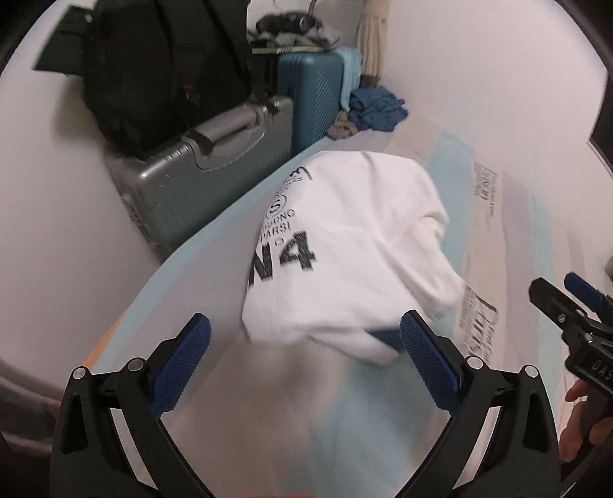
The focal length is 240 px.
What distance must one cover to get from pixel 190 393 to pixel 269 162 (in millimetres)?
534

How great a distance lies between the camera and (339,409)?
240mm

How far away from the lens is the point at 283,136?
1.846 feet

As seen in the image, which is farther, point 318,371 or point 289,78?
point 289,78

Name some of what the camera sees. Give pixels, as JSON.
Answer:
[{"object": "black backpack", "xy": [153, 65]}, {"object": "bed", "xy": [509, 238]}]

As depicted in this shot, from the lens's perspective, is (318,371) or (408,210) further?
(408,210)

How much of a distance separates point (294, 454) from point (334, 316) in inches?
6.89

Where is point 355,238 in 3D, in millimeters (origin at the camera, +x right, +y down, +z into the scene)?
(61, -18, 279)

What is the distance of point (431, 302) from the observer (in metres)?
0.258

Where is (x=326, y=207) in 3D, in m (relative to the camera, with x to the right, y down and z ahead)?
(0.027, -0.057, 0.293)

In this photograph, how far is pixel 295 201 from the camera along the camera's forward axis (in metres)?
0.285

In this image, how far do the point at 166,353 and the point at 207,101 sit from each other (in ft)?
1.462

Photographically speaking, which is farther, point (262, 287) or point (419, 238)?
point (419, 238)

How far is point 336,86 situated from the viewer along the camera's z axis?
0.613 meters

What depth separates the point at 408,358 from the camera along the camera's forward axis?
28.8 cm

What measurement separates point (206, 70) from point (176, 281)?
1.214ft

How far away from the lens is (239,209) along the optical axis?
474 millimetres

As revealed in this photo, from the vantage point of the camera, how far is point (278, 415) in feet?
0.751
